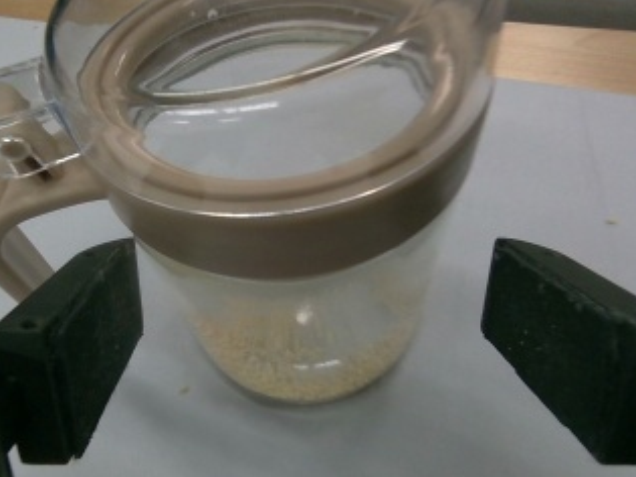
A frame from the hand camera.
<question>Can you tell how far point <481, 437> is from the camera? Measure in inches.</question>
<answer>5.1 inches</answer>
<question>Estimate depth: point <523, 138>. Measure in inches.</question>
<answer>8.0 inches</answer>
<question>Depth order question: does point <25, 409> come after point <461, 277> going away from the camera?</question>
<answer>no</answer>
<question>Point <530, 73> and point <402, 316>: which of them is farther from the lens?</question>
<answer>point <530, 73></answer>
<question>How far away does point <160, 391> sit from the point where this was shot? Measure in inches.</question>
<answer>5.5 inches</answer>
<question>Measure how far point <461, 277> and point <160, 391> are from each other. Measure in inches.</question>
<answer>4.4 inches</answer>
